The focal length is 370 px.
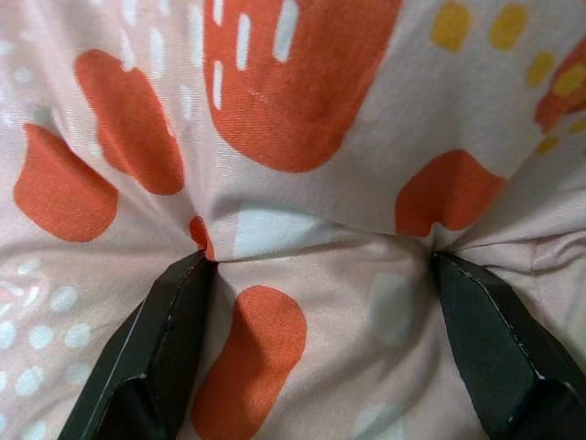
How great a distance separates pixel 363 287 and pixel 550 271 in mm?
48

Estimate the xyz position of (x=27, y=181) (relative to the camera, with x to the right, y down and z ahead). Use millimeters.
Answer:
(-71, -9, 99)

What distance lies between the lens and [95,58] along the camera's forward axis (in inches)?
3.25

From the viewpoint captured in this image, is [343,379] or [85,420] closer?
[85,420]

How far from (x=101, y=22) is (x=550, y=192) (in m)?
0.11

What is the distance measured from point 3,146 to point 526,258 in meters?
0.14

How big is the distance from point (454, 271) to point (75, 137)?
98mm

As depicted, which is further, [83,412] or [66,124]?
[66,124]

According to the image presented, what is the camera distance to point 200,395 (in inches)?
3.32

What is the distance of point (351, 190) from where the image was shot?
80 mm

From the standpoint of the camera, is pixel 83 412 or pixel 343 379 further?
pixel 343 379

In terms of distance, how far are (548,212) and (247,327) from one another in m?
0.08

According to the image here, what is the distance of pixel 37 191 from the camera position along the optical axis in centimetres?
9.8

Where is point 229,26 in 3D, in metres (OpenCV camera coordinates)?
(-0.011, -0.031, 0.061)

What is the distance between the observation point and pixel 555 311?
90mm

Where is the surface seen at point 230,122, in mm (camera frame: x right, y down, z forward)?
(-12, -17, 69)

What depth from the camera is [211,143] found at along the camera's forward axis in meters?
0.07

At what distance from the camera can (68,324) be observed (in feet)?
0.31

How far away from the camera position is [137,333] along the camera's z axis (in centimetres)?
7.7

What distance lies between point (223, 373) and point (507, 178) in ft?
0.25

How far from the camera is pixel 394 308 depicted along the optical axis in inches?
3.68
